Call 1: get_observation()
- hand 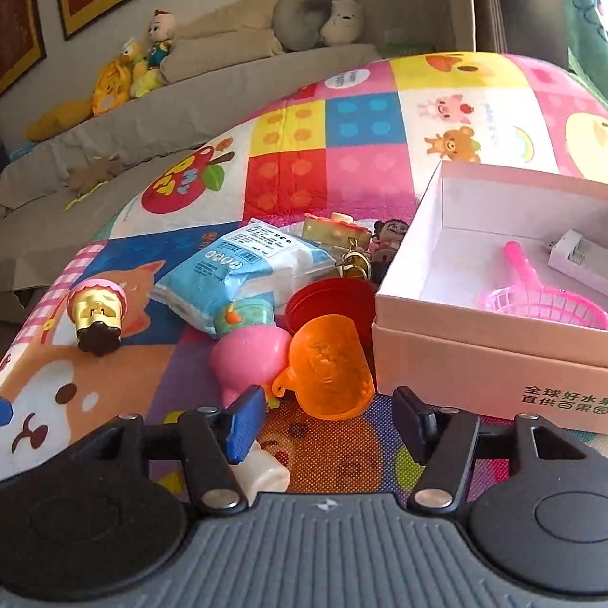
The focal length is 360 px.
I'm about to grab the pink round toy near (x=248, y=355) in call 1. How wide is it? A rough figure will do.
I'd say 5 cm.
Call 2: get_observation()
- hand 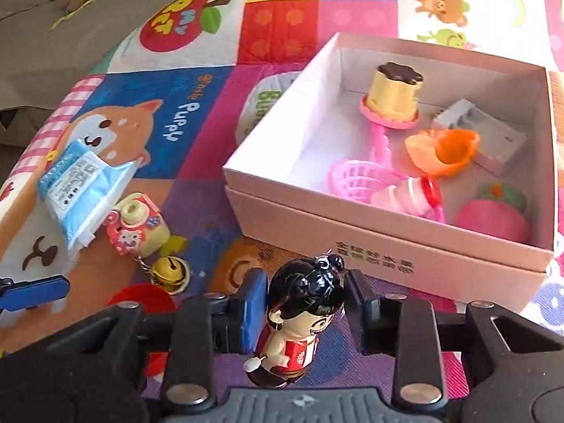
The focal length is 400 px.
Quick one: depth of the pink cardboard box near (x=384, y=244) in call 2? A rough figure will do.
About 22 cm from the camera.
